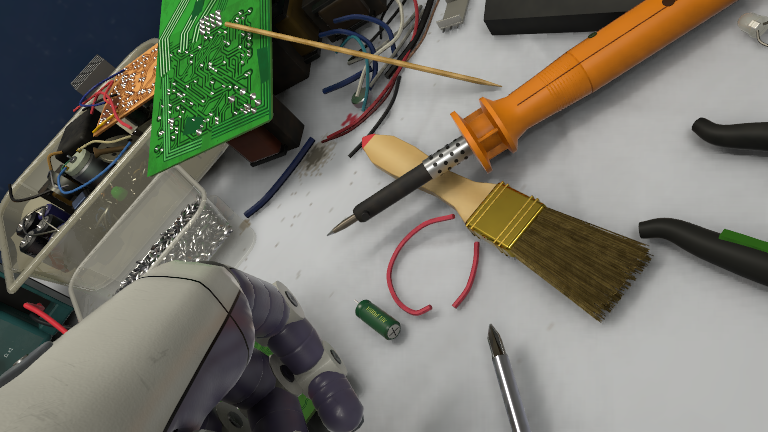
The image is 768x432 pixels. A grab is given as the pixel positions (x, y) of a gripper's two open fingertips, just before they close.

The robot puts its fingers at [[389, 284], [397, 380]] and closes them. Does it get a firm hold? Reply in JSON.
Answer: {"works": false, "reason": "slips"}

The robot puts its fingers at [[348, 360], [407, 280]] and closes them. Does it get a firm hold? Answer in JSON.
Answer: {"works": true}

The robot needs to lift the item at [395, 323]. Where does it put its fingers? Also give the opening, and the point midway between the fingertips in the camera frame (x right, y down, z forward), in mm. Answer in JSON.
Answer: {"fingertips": [[361, 352], [402, 292]], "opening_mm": 32, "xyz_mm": [-1, 48, 249]}

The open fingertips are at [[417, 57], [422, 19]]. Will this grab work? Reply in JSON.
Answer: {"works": false, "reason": "misses"}

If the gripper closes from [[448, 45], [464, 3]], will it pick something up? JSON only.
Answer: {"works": true}

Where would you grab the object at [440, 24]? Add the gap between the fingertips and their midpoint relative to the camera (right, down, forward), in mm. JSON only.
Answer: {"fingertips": [[447, 39], [455, 11]], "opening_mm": 24, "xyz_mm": [42, -118, 342]}

